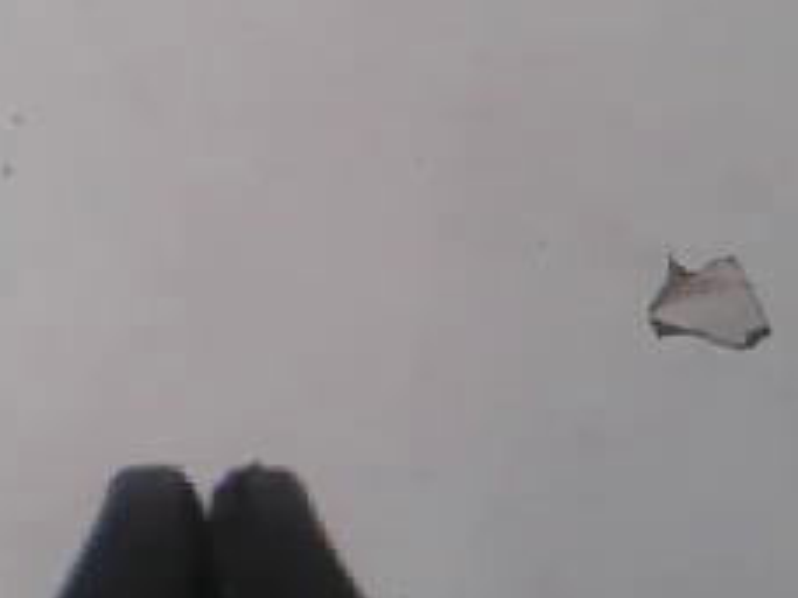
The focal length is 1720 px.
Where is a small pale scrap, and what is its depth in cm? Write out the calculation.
Position in the image: (712, 302)
Edges: (652, 302), (757, 302)
Span in pixels = 757 - 652 = 105 px
True span: about 1.9 cm
Distance from the camera = focal length * true span / span in pixels = 1720 * 1.9 / 105 = 31.1 cm
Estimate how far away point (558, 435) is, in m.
0.290
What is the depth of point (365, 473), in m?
0.283
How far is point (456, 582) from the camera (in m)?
0.268
